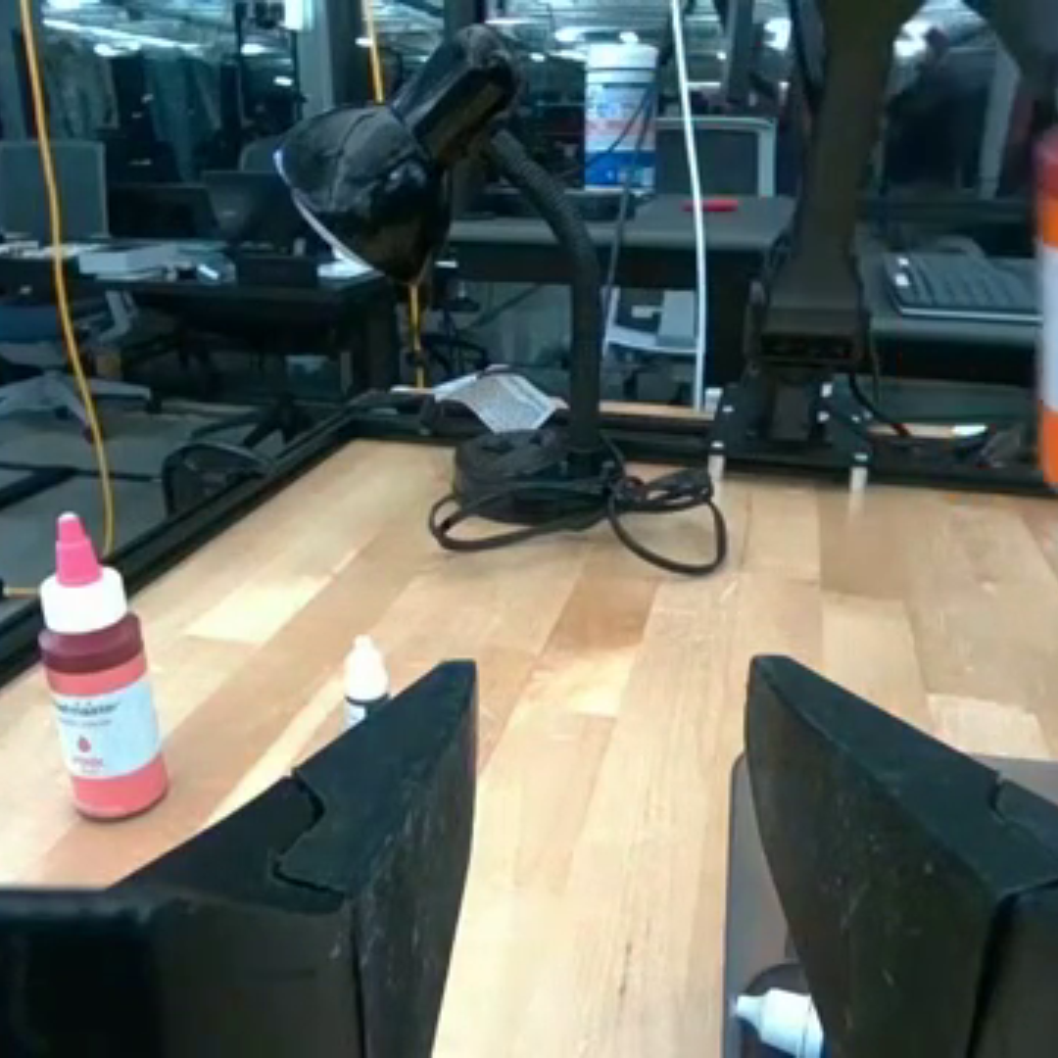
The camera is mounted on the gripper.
If a detector's box for the small bottle at pixel (92, 656) landed squarely on the black desk lamp at pixel (365, 157), is the box displaced to the left or right of where it belongs? Right.
Keeping the black desk lamp at pixel (365, 157) visible while masking the small bottle at pixel (92, 656), from which side of the image should a card slide in: right or left? Left.
Suppose a depth sensor read the small bottle at pixel (92, 656) as exactly as far away as the black desk lamp at pixel (365, 157), and the reading for the black desk lamp at pixel (365, 157) was accurate. Was the reading for the small bottle at pixel (92, 656) too high or too low? Too high.
